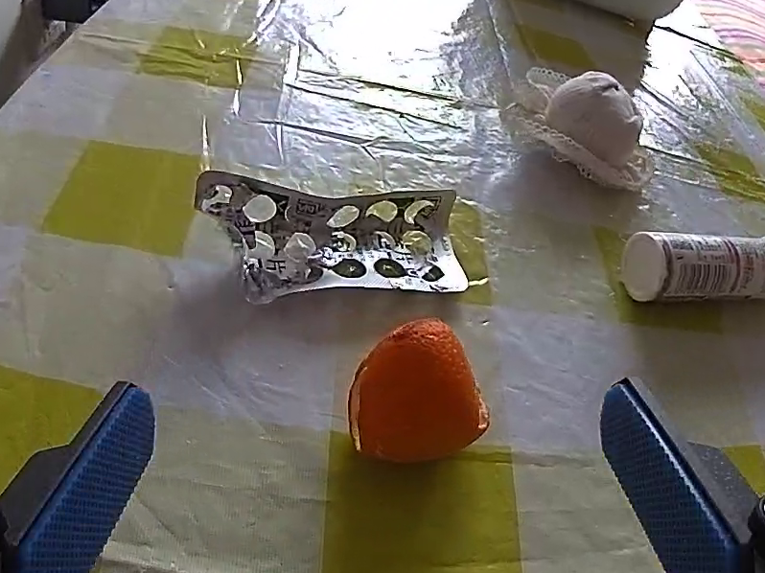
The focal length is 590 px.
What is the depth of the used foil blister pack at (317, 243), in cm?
21.8
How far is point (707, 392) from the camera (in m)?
0.204
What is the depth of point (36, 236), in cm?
19.0
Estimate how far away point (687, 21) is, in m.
0.571
